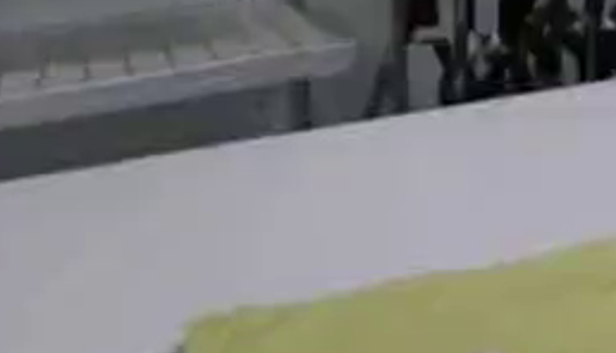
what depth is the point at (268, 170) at 53.0 cm from the camera.
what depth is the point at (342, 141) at 57.3 cm from the camera.
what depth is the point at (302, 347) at 34.1 cm from the camera.
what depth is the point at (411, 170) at 51.1 cm from the camera.
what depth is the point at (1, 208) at 50.9 cm from the camera.
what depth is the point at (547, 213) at 44.3 cm from the camera.
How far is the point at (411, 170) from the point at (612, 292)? Estimated: 17.4 cm.
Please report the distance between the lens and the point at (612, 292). Close to 36.3 cm.
